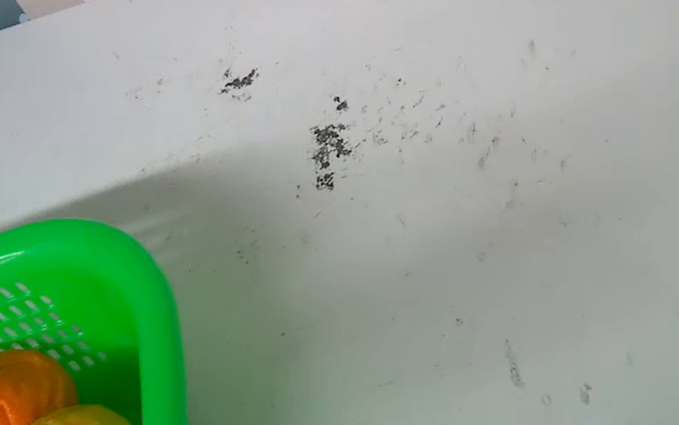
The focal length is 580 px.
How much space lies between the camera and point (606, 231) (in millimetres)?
304

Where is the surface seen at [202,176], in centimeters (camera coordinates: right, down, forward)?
(-8.8, -2.3, 37.8)

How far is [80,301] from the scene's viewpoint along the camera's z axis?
27.0 cm

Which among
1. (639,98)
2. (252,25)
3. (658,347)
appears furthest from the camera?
(252,25)

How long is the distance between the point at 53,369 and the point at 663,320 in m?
0.285

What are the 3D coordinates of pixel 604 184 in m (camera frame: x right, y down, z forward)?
(0.147, -0.016, 0.316)

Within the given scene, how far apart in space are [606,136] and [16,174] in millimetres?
391

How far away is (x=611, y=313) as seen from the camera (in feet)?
0.934

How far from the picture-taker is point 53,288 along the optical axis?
265 mm

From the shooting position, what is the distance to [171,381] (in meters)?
0.212

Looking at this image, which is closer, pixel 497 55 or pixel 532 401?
pixel 532 401

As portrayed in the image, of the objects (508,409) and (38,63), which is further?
(38,63)

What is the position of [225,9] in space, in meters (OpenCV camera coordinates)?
(-0.089, -0.151, 0.451)

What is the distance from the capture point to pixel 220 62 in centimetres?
42.5

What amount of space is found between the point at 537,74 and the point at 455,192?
96mm

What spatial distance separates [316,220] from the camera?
0.345 metres

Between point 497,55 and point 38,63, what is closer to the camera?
point 497,55

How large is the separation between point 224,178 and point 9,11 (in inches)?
11.52

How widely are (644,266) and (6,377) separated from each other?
0.300 meters

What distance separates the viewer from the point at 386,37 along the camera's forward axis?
402 millimetres

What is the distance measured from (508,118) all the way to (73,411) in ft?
0.875

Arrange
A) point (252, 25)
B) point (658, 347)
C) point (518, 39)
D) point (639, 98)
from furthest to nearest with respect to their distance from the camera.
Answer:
point (252, 25), point (518, 39), point (639, 98), point (658, 347)
